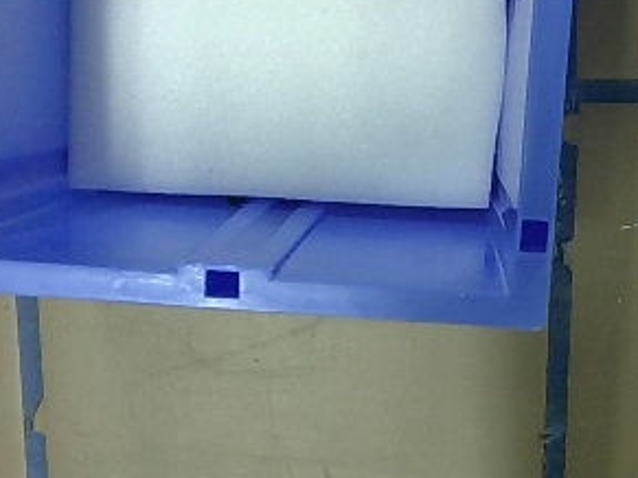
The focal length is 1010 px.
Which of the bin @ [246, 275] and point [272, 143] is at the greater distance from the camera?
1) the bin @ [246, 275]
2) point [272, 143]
2)
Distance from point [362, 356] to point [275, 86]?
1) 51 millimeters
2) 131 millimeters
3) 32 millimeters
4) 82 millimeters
2)
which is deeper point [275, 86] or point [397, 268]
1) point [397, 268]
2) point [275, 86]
2)
